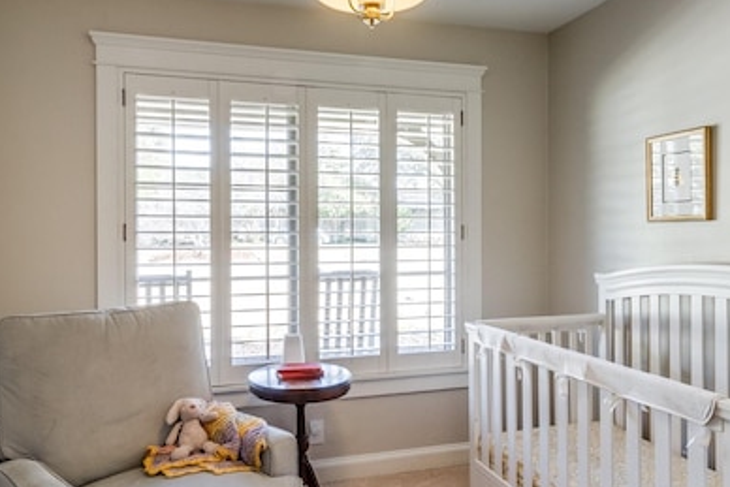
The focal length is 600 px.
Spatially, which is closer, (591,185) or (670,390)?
(670,390)

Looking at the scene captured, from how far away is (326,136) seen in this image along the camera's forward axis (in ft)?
9.90

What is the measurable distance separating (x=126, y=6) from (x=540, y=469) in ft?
8.75

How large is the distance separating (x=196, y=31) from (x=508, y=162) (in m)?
1.81

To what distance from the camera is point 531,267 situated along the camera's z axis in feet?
11.4

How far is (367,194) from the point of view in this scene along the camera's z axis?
10.1ft

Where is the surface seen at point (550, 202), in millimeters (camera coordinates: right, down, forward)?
(1067, -238, 3488)

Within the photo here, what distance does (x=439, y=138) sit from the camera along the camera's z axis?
323 centimetres

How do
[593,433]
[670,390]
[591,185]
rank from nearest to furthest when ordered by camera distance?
[670,390] < [593,433] < [591,185]

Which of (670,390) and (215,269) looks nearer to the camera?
(670,390)

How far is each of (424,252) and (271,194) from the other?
87cm

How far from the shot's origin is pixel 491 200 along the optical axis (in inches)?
133

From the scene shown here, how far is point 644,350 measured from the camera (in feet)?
8.97

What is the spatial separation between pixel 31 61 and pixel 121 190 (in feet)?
2.23

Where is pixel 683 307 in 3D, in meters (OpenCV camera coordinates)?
(1.32, 0.27, 2.52)

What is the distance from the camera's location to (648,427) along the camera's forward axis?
278 cm

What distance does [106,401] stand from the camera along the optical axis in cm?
210

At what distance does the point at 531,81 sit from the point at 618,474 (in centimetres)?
220

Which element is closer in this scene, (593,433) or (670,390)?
(670,390)

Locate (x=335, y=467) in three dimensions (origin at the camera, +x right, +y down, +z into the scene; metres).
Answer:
(-0.15, 1.14, 3.03)

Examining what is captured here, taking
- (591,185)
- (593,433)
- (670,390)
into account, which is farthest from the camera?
(591,185)

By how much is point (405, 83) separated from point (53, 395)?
2184mm

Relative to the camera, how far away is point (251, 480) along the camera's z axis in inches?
77.2
